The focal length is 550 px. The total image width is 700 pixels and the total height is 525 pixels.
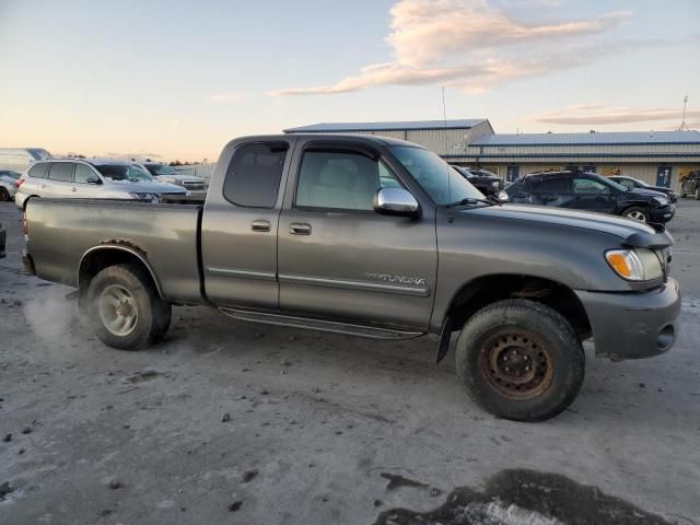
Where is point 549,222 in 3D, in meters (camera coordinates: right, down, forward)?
(1.31, -0.26, 3.58)

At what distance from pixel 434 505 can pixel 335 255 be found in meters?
1.89

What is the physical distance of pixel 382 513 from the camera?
264 centimetres

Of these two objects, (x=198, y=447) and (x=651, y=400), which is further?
(x=651, y=400)

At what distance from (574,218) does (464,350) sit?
121cm

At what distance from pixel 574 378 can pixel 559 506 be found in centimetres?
100

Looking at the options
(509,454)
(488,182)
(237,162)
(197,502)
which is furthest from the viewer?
(488,182)

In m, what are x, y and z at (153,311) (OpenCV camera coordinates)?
(-1.75, 0.43, 4.89)

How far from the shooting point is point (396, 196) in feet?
12.1

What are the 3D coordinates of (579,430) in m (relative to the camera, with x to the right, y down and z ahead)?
(1.49, 1.09, 3.54)

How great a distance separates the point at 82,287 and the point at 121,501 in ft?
9.75

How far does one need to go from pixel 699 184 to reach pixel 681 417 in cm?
3796

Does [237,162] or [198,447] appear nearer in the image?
[198,447]

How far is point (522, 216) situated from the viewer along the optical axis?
3.77 m

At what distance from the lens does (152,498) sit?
275cm

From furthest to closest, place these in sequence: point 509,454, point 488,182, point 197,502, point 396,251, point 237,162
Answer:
point 488,182, point 237,162, point 396,251, point 509,454, point 197,502

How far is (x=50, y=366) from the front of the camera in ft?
15.0

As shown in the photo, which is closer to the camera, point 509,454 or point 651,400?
point 509,454

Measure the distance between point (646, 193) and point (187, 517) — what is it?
15232 mm

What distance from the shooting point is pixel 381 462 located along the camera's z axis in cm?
311

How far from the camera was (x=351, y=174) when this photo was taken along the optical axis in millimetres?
4168

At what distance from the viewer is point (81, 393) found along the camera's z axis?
13.2ft

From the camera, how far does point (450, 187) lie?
4340mm
